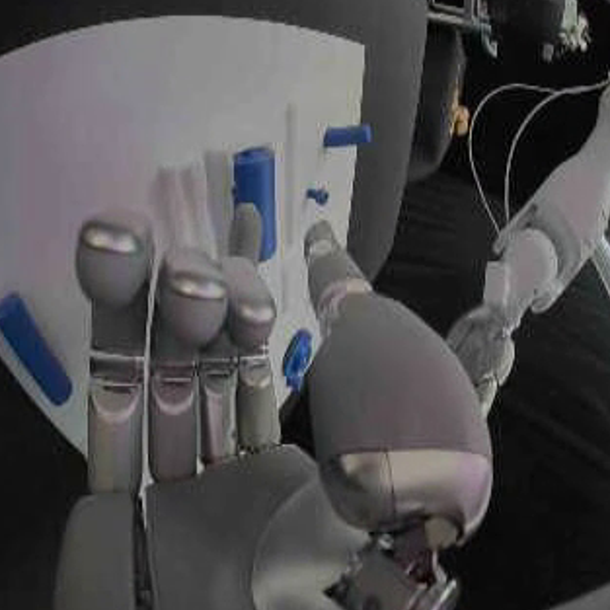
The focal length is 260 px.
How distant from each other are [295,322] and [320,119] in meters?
0.190

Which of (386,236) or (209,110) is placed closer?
(209,110)

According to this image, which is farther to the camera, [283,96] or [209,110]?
[283,96]

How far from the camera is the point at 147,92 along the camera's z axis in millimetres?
94

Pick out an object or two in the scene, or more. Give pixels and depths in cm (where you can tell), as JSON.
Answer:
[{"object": "upright blue block", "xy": [254, 190], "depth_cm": 14.6}, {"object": "blue bar", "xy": [34, 345]}]

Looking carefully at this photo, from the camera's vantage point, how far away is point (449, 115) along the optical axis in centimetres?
117.6

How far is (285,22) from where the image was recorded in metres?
0.149

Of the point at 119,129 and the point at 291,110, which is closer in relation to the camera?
the point at 119,129

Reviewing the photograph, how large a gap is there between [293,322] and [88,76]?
10.99 inches

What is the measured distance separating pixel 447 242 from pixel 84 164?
196.6 centimetres

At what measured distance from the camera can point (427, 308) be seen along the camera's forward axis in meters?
1.271

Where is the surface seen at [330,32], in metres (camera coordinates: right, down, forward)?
(0.029, -0.203, 0.193)

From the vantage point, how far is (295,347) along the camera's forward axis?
335 mm

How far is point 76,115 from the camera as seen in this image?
7.1 centimetres

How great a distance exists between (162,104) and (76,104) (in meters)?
0.044

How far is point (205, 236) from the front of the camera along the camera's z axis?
0.155 m

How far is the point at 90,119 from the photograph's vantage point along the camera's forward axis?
0.077 metres

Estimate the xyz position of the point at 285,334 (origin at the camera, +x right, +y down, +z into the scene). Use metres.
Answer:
(-0.023, 0.028, 0.313)
